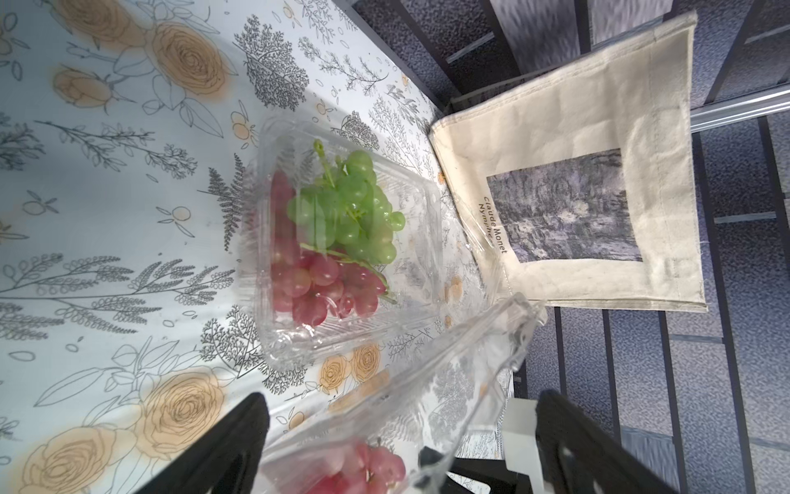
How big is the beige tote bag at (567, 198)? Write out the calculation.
Physical span ≈ 34.7 cm
Opposite edges: (563, 67), (571, 306)
Apparent span = sqrt((571 - 563)^2 + (306 - 67)^2) = 239 px
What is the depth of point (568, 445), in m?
0.077
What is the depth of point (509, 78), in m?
0.451
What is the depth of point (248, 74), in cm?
19.9
